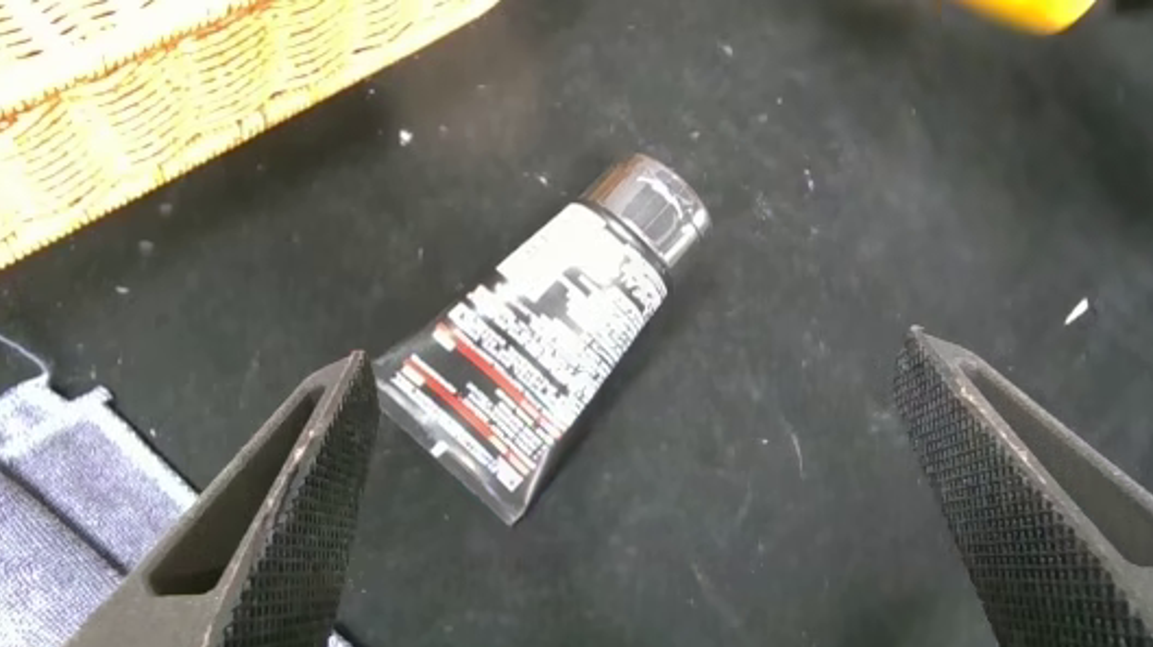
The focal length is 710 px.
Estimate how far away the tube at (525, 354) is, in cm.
25.1
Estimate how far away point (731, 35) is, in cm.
32.8
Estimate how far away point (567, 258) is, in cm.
24.2
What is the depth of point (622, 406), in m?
0.27
